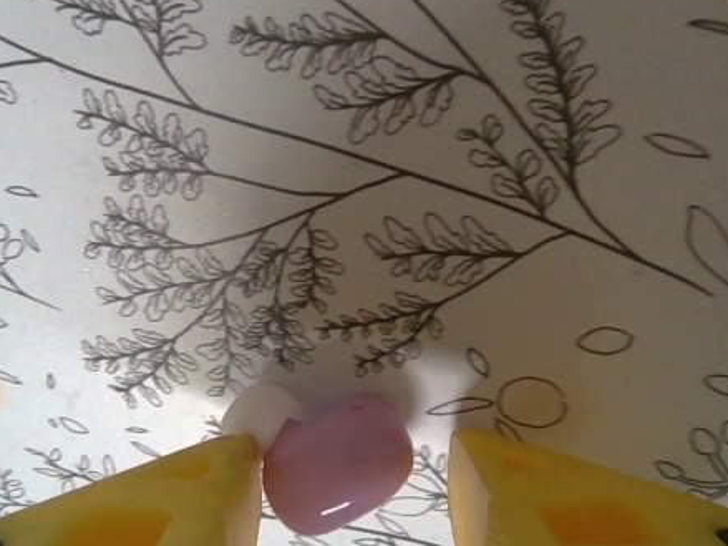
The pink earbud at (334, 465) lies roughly 0.005 metres from the fingertips.
